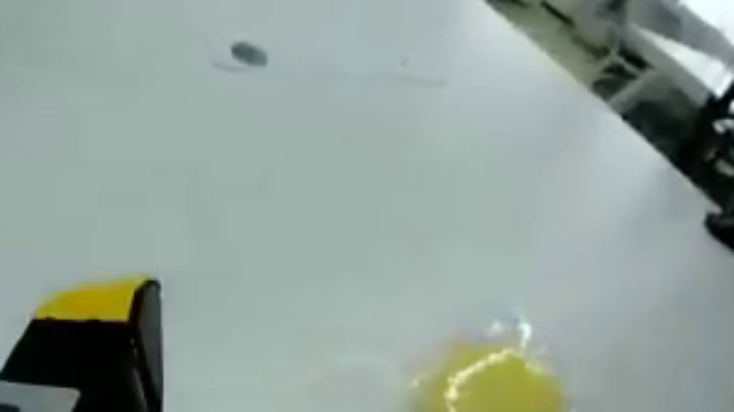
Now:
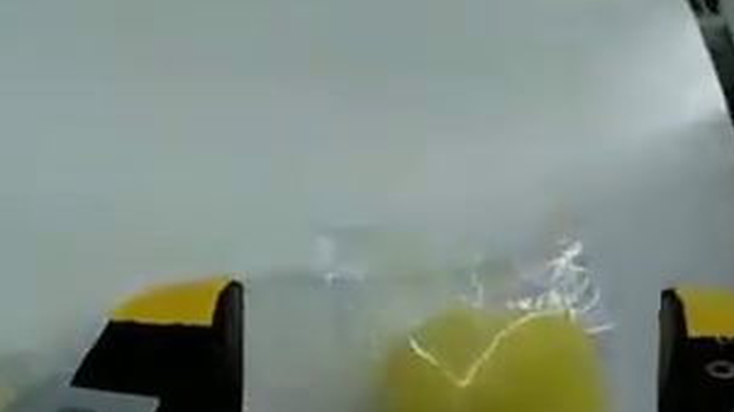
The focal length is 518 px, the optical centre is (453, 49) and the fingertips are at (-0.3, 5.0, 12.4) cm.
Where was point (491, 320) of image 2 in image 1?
[464, 358]
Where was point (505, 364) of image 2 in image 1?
[481, 380]
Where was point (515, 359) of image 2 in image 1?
[488, 376]
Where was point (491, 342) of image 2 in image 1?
[466, 369]
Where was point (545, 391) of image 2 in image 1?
[512, 390]
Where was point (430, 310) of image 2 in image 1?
[424, 372]
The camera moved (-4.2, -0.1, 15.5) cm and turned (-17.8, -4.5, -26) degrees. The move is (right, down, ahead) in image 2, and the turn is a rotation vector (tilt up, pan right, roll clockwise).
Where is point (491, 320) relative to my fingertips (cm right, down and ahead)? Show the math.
In image 1: (464, 358)
Lens distortion: too large to triangulate
Depth by eye ≈ 14.7 cm
Right of the camera ≈ 1.2 cm
Down from the camera ≈ 8.6 cm
Offset = (right, down, depth) - fingertips = (1.2, 8.6, 14.7) - (-0.3, 5.0, 12.4) = (1.5, 3.6, 2.3) cm
Would closing now pinch that exact spot? no
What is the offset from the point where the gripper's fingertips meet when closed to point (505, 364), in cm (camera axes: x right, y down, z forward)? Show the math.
In image 1: (481, 380)
Lens distortion: too large to triangulate
Depth by eye ≈ 13.5 cm
Right of the camera ≈ 1.6 cm
Down from the camera ≈ 9.5 cm
Offset = (right, down, depth) - fingertips = (1.6, 9.5, 13.5) - (-0.3, 5.0, 12.4) = (1.9, 4.5, 1.1) cm
Would closing now pinch that exact spot? no
